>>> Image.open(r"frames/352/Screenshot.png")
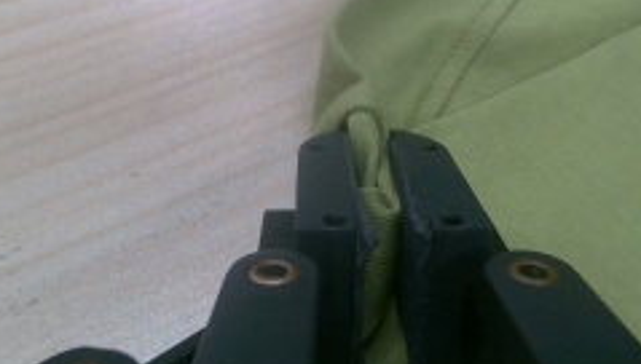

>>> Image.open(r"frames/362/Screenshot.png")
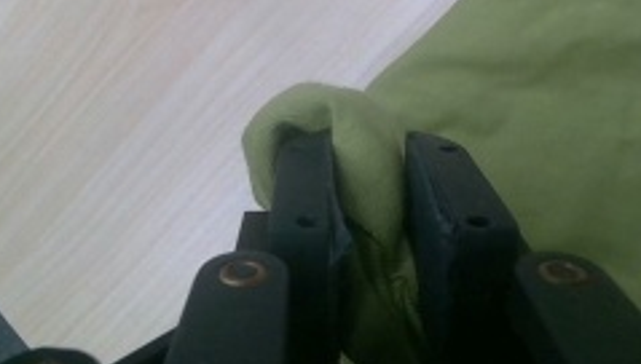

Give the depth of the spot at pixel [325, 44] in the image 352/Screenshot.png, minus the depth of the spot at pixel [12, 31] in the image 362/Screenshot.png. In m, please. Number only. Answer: -0.195
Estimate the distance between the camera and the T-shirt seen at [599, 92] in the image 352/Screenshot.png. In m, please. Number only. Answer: 0.129
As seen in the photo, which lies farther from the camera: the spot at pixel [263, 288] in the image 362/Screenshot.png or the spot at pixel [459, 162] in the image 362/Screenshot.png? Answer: spot at pixel [459, 162] in the image 362/Screenshot.png
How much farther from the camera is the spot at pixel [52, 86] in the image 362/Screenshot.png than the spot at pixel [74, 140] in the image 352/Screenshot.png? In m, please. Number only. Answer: 0.196
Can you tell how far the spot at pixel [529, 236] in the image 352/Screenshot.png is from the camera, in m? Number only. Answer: 0.101
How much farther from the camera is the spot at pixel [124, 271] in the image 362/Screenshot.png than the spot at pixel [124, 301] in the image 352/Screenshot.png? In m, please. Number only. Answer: 0.206
